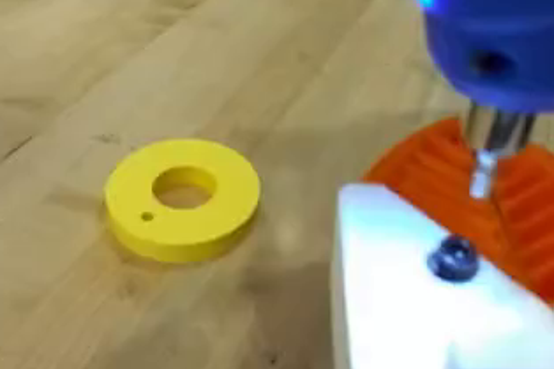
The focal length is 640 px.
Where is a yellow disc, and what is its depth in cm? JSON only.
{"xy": [166, 233], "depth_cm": 34.6}
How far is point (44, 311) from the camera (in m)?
0.318
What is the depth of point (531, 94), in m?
0.094
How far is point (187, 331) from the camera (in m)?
0.318
